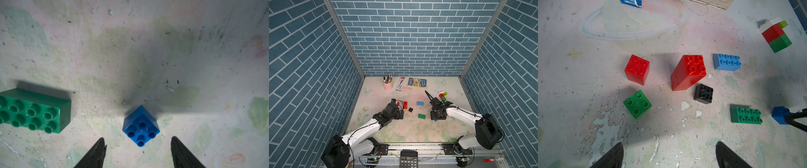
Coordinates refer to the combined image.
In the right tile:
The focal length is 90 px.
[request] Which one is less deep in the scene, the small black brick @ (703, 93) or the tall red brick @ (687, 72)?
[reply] tall red brick
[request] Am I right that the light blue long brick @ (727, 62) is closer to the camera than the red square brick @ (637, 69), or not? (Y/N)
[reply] N
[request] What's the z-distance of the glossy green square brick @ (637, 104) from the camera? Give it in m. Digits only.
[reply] 0.14
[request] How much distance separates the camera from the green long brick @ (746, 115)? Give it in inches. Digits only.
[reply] 8
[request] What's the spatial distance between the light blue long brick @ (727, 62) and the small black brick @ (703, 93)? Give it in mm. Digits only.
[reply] 104
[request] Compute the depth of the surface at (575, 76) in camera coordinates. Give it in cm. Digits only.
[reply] 17
